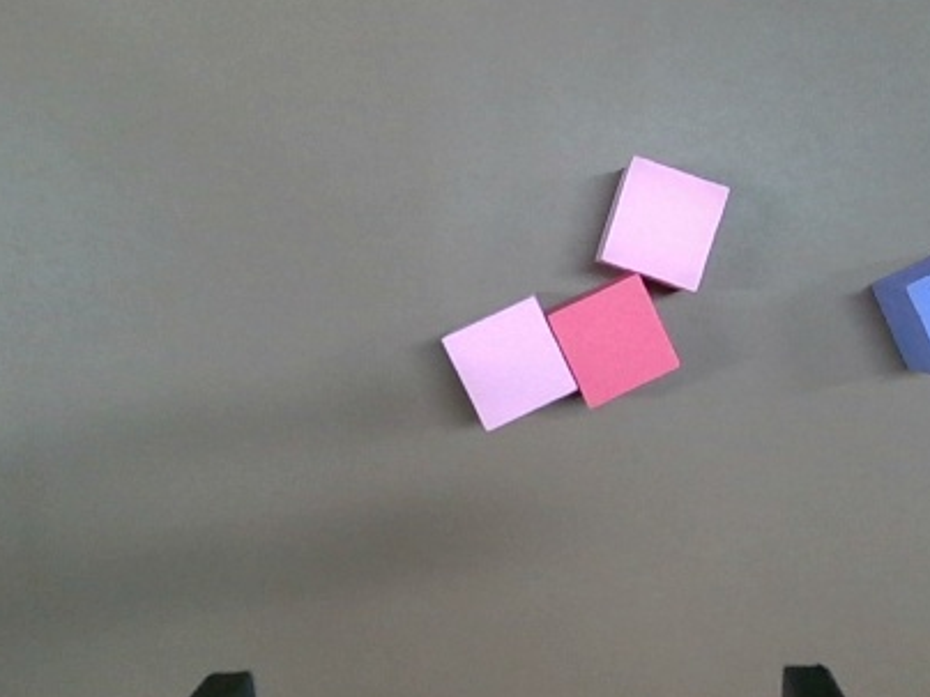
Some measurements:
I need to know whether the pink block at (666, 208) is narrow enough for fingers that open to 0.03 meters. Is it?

No

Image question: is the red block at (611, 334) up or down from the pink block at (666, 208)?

down

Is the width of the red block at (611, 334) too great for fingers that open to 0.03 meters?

Yes

